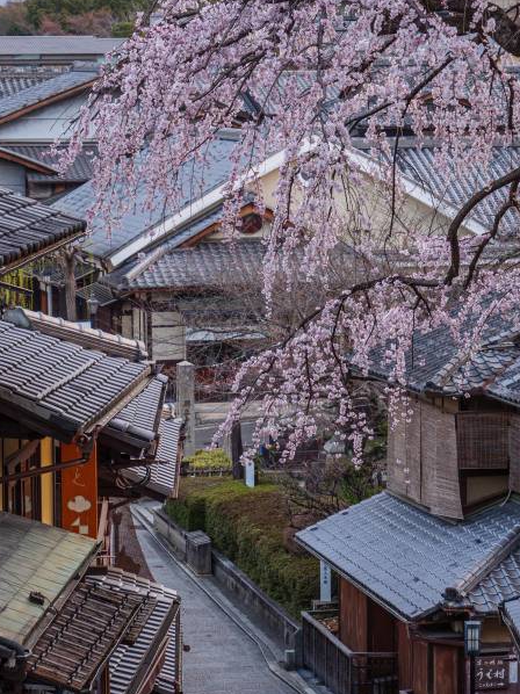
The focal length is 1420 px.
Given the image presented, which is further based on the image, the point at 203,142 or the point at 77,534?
the point at 77,534

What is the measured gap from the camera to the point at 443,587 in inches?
870

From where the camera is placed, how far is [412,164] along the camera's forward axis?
3936 cm

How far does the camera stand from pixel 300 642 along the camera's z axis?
95.0 feet

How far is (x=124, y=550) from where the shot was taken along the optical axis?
30.0 meters

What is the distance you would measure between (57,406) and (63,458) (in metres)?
3.43

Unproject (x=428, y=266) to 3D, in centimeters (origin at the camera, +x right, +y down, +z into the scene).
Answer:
(189, -90, 1587)

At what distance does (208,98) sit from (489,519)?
559 inches

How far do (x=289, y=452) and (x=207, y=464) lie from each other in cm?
2513

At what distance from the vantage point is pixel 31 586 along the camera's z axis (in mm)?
12680

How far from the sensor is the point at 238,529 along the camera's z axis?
112 ft

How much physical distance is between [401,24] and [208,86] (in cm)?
187

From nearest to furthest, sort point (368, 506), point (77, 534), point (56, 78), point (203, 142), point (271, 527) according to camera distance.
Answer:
point (203, 142) → point (77, 534) → point (368, 506) → point (271, 527) → point (56, 78)

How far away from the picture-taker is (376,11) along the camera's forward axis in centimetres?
1070

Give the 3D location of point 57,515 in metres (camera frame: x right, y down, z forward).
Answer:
(-2.33, 1.95, 16.45)

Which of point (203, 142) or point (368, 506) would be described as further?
point (368, 506)

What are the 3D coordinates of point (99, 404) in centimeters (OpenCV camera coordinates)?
(-152, 54, 1347)

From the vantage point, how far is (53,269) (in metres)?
30.5

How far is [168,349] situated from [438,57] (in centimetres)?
2858

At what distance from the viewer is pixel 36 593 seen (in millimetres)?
12339

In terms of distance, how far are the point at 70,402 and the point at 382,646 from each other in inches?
564

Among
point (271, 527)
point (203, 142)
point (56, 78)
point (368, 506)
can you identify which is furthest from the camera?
point (56, 78)

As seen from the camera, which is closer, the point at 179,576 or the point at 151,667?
the point at 151,667
